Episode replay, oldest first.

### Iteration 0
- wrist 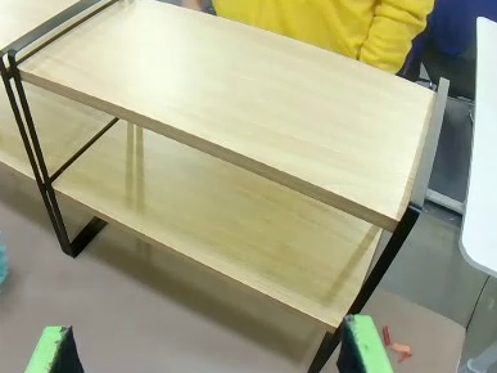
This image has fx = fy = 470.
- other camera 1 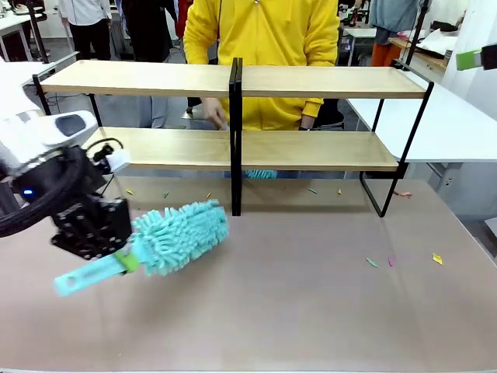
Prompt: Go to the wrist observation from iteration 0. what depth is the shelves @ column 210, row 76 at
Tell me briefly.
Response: Roughly 43.7 cm from the viewpoint.

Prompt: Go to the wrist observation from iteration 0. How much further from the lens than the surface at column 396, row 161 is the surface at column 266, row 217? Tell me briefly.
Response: Looks like 18.1 cm.


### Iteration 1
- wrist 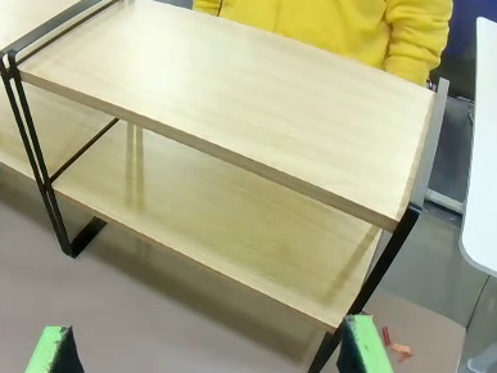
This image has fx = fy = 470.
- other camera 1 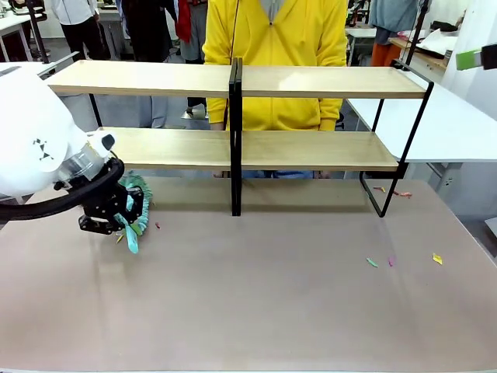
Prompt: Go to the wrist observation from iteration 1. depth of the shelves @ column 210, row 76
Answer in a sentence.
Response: It's about 43.7 cm away.

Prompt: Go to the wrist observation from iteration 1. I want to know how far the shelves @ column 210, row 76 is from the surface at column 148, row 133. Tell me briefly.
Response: 23.6 cm

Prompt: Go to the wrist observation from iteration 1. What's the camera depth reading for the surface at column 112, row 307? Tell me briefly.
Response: About 62.8 cm.

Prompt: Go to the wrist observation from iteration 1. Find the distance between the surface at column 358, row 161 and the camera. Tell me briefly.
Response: Estimated at 37.6 cm.

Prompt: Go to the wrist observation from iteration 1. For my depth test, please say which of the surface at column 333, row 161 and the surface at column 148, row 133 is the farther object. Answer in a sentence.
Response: The farther one is the surface at column 148, row 133.

